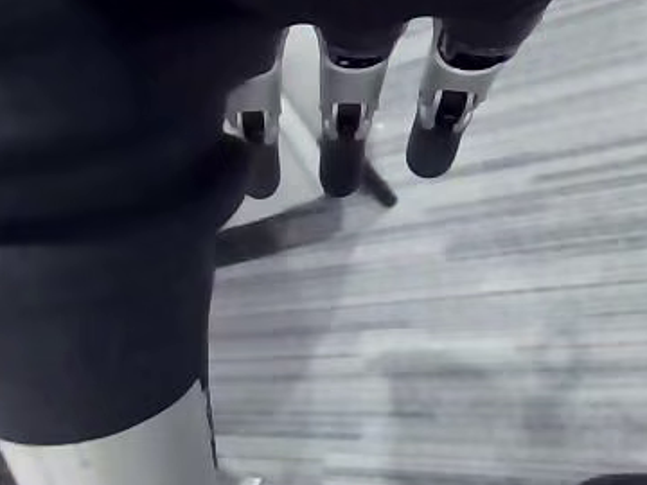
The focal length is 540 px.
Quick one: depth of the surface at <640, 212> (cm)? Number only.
59.8
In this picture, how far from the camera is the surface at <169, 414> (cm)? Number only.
6.3
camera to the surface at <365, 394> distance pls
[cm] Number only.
62.3
